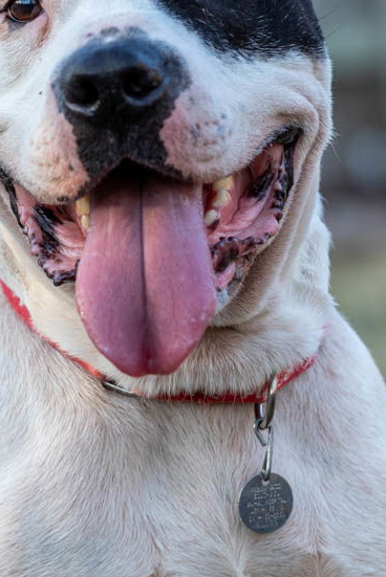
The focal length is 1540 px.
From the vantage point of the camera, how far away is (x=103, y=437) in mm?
2632

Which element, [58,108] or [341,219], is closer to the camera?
[58,108]

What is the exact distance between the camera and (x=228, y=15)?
264cm

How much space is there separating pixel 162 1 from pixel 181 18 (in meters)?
0.05

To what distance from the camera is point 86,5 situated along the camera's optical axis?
260 cm

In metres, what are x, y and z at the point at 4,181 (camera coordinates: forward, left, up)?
(2.67, 0.33, 0.19)

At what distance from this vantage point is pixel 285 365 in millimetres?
2759

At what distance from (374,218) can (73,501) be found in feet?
22.3

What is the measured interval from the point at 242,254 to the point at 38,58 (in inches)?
19.1

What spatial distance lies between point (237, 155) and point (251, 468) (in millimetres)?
542

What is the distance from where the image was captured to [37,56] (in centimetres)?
264

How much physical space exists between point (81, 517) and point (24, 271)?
47 cm

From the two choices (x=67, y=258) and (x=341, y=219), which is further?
(x=341, y=219)

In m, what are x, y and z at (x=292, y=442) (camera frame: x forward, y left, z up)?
(2.70, -0.17, -0.27)

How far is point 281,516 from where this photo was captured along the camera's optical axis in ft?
8.58

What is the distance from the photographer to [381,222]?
9.13 m

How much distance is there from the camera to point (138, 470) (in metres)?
2.62

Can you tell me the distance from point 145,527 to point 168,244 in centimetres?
48

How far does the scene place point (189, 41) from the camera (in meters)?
2.55

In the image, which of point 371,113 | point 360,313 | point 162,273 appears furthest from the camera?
point 371,113

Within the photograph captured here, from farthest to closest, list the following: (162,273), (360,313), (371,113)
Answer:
1. (371,113)
2. (360,313)
3. (162,273)

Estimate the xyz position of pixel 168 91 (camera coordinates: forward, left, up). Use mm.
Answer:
(2452, 39, 313)

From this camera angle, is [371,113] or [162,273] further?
[371,113]
